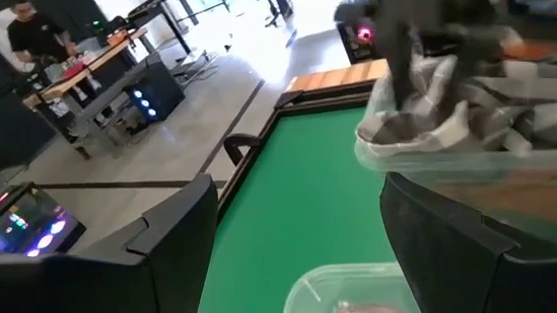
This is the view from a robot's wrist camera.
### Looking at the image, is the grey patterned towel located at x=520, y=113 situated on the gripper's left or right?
right

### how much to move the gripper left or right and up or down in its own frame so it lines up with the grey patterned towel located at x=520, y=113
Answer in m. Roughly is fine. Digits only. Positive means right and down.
[0.23, 0.03]

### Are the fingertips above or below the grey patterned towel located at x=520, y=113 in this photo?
below

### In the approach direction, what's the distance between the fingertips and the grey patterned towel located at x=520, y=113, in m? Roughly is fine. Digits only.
0.20

